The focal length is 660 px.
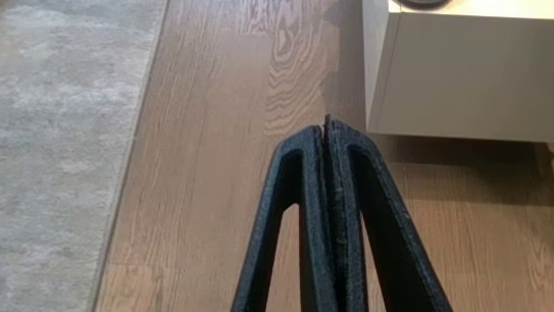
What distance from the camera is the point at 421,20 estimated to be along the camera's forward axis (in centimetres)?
103.6

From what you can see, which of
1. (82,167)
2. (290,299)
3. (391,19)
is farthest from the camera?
(82,167)

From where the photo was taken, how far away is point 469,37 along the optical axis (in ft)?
3.482

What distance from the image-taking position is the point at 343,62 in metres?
1.518

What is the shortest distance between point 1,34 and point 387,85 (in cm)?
94.6

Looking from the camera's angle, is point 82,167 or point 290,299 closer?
point 290,299

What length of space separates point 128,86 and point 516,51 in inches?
32.07

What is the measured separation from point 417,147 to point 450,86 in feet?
0.825

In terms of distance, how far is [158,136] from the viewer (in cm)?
137.0

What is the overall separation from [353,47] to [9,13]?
0.838m

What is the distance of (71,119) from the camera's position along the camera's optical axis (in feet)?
4.542

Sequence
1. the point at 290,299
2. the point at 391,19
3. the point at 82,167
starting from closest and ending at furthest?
the point at 391,19 < the point at 290,299 < the point at 82,167

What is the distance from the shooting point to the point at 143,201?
127.0cm

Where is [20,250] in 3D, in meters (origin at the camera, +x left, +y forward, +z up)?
(0.478, 1.190, -0.174)

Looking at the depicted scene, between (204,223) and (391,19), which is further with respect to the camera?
(204,223)

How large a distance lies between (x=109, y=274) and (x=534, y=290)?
2.534ft

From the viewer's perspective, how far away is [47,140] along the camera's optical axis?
4.422 feet

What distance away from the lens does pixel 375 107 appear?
47.12 inches

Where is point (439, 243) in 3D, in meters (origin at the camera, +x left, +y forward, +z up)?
(-0.302, 1.236, -0.165)

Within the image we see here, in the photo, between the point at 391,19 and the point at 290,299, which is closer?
the point at 391,19

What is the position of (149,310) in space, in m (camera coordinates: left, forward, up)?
(0.229, 1.134, -0.271)

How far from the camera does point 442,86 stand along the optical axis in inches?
45.30

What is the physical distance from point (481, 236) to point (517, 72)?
12.68 inches
